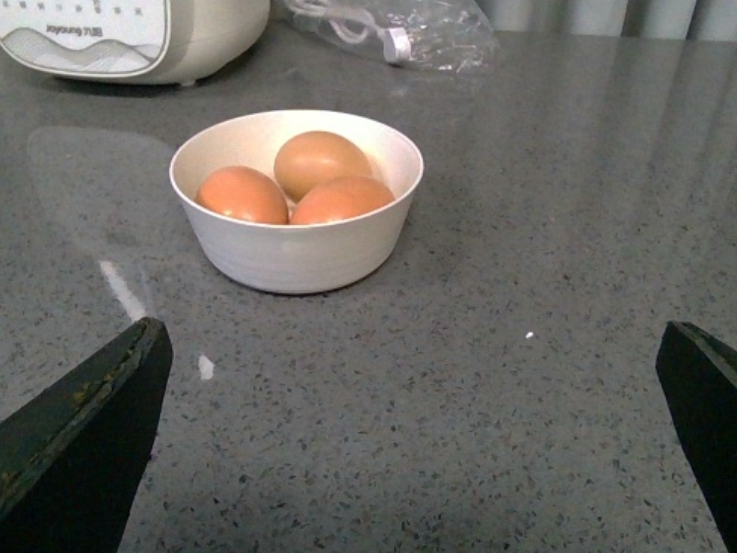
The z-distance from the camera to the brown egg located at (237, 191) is 27.1 centimeters.
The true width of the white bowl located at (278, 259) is 9.6 centimeters.
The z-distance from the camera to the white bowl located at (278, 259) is 24.9 centimeters.
